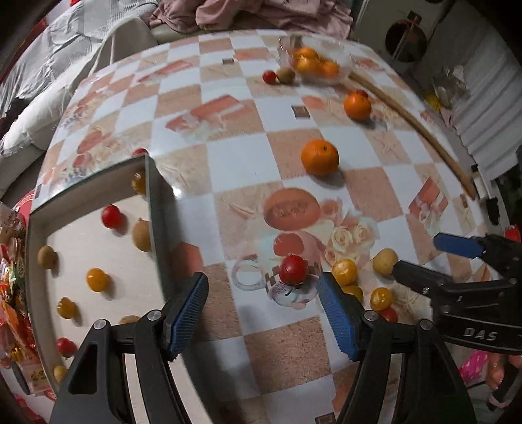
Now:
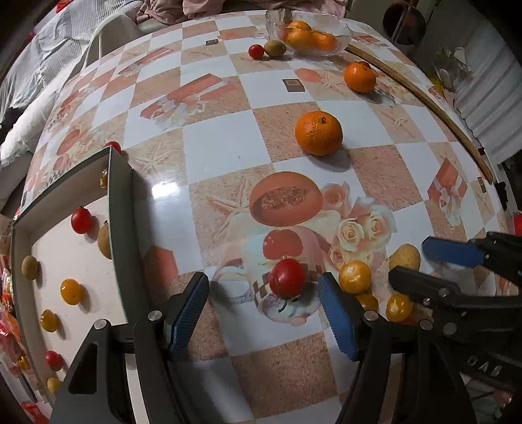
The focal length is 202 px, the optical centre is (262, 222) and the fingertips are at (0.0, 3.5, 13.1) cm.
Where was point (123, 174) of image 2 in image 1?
[155, 180]
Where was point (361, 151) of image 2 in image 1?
[354, 172]
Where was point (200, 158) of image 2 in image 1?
[223, 171]
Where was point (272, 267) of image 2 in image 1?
[281, 261]
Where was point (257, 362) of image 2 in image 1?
[265, 340]
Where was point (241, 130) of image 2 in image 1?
[256, 150]
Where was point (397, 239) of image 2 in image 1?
[379, 244]
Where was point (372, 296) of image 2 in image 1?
[358, 287]
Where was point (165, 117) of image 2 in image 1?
[189, 132]
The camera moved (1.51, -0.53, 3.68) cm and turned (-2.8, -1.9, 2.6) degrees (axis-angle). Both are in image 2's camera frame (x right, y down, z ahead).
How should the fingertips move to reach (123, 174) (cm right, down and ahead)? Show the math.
Same point in image 1: (155, 180)
Lens distortion: too large to triangulate
Depth by eye ≈ 12.7 cm
Right of the camera ≈ -11.0 cm
Down from the camera ≈ -3.7 cm
From the fingertips = (right, down, depth) - fingertips = (-11.0, -3.7, 12.7) - (0.0, 3.5, 13.1) = (-11.0, -7.2, -0.4) cm
If I closed now, would that point be between the fingertips? no
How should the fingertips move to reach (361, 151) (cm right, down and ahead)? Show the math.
Same point in image 1: (354, 172)
Lens distortion: too large to triangulate
Depth by eye ≈ 15.6 cm
Right of the camera ≈ 8.8 cm
Down from the camera ≈ -6.4 cm
From the fingertips = (right, down, depth) - fingertips = (8.8, -6.4, 15.6) - (0.0, 3.5, 13.1) = (8.8, -9.9, 2.5) cm
If I closed now, would that point be between the fingertips? no
